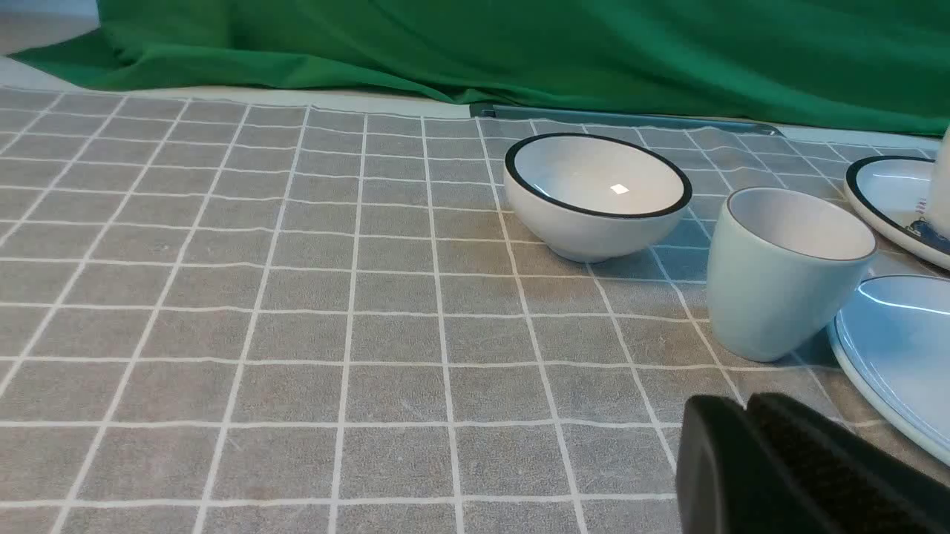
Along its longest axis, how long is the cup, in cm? Somewhere around 9.3 cm.
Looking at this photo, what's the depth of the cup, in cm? The camera is 31.7 cm from the cup.
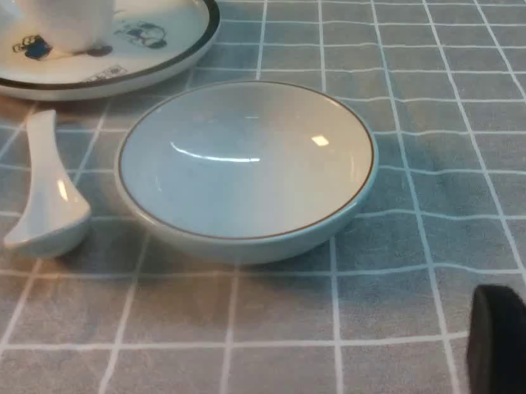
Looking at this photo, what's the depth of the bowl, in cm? The camera is 32.4 cm from the bowl.
